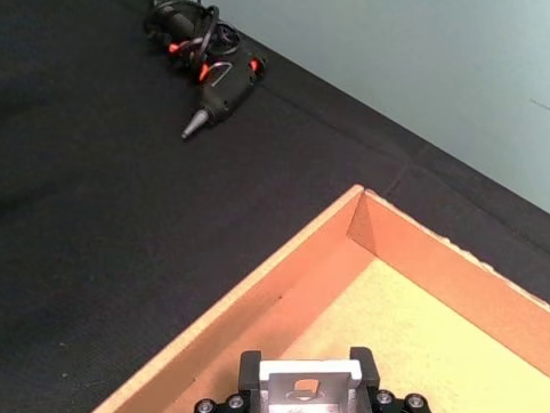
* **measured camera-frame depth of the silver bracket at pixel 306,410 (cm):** 15.2
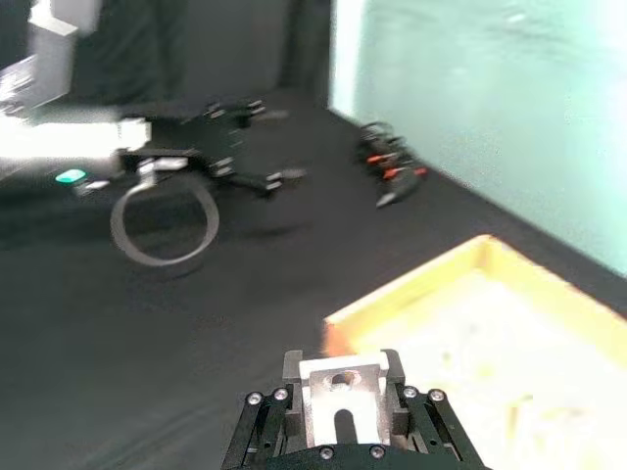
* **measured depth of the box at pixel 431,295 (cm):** 36.1
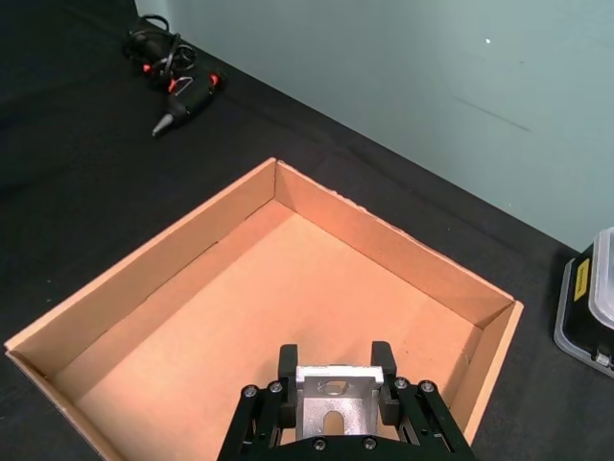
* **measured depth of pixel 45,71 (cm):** 40.1
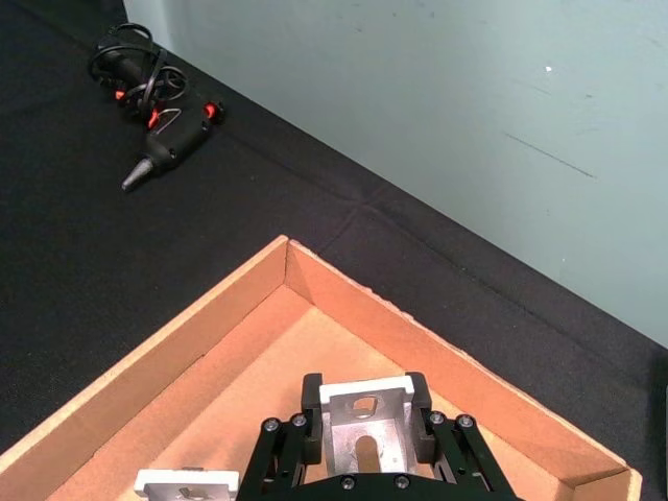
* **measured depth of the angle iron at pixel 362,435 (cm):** 15.2
